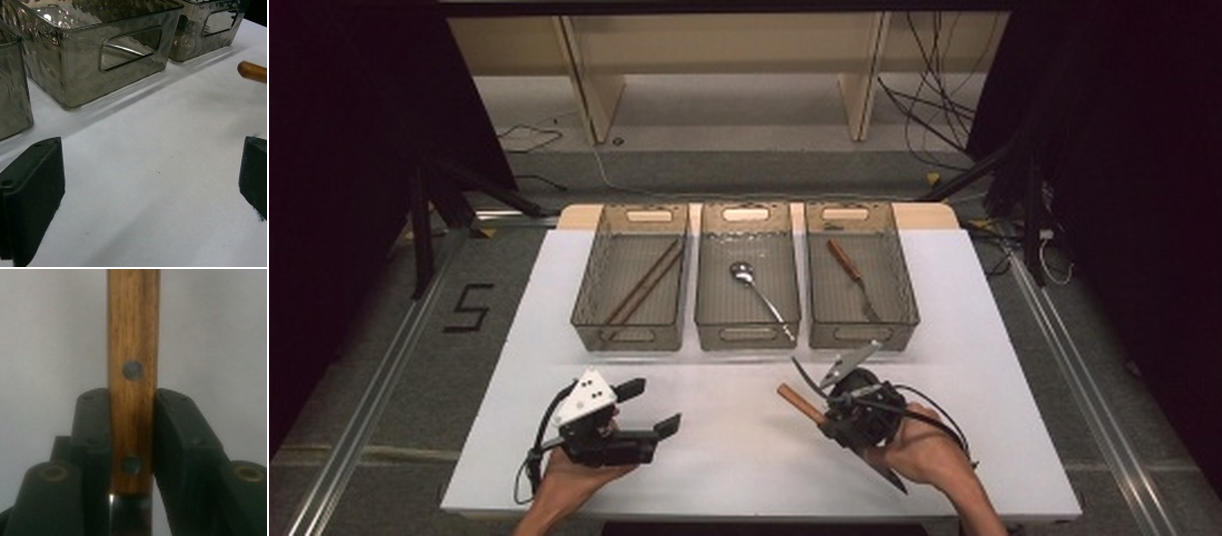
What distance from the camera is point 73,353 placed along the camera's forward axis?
6.05 inches

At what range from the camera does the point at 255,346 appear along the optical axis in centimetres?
15.9

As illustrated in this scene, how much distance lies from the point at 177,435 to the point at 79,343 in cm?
9.1

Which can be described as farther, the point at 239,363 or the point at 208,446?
the point at 239,363

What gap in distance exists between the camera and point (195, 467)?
0.072 metres

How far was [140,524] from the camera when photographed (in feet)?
0.287

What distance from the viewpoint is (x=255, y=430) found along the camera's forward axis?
0.154 m

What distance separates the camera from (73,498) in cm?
6.1

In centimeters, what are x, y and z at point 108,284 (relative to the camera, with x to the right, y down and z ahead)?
(-0.6, -2.8, 8.3)

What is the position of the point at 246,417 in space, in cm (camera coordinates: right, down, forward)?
(4.8, 0.6, 15.5)

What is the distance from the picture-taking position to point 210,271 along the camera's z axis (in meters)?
0.162

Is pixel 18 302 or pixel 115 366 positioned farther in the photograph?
pixel 18 302

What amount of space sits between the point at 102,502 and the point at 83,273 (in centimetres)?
11.8

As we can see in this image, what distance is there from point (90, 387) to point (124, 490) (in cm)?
7.3

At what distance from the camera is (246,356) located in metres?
0.158

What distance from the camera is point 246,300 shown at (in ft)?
0.530

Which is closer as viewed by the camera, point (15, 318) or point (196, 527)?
point (196, 527)

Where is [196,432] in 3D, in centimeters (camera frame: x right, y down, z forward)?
(1.3, 0.6, 7.7)

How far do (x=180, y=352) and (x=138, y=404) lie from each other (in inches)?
3.09

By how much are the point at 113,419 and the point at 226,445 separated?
0.082 metres
